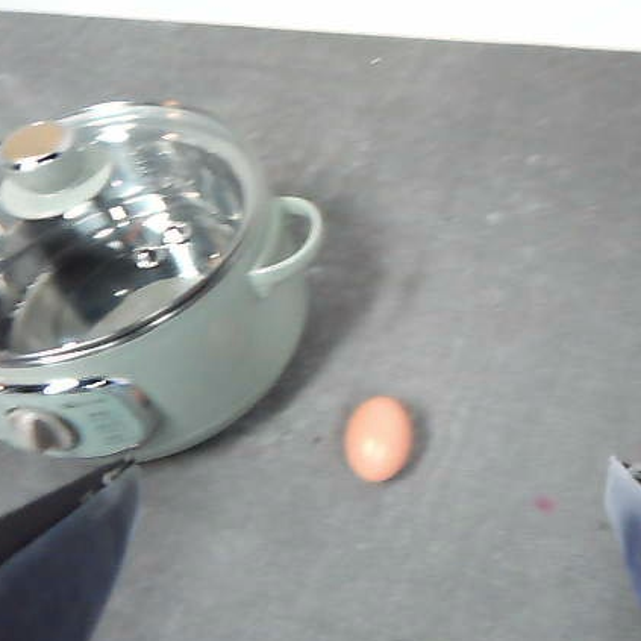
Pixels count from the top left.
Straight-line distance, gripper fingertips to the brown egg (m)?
0.298 metres
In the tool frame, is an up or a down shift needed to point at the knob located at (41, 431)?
Down
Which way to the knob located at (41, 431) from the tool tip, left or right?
Left
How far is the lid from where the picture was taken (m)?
0.501 metres
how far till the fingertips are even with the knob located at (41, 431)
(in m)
0.237 metres
